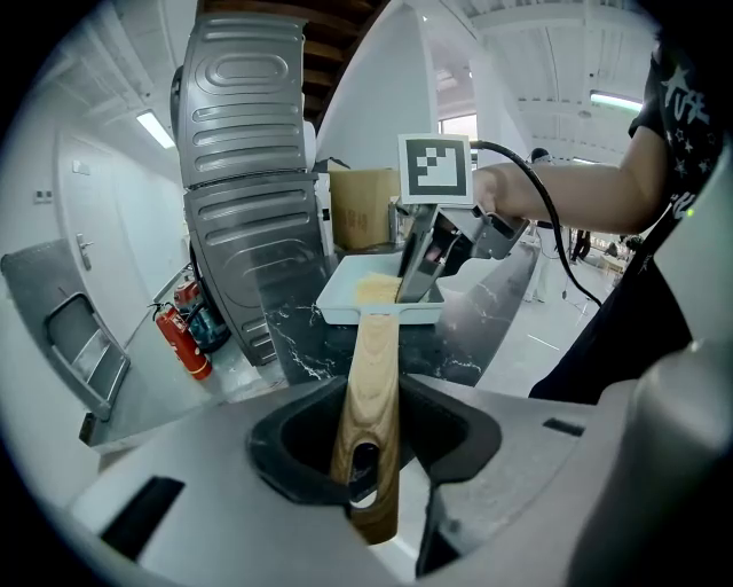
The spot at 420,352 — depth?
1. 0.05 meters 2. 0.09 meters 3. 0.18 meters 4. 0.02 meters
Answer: 3.
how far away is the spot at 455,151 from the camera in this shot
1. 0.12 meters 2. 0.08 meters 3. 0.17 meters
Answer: 1.
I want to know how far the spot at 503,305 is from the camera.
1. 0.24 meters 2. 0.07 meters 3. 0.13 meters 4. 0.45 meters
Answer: 1.
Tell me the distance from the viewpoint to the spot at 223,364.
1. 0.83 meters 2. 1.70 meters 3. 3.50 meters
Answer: 1.
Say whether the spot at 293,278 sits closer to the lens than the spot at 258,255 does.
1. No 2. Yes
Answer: 2.
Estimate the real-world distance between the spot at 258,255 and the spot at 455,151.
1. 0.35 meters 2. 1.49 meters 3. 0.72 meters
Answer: 3.
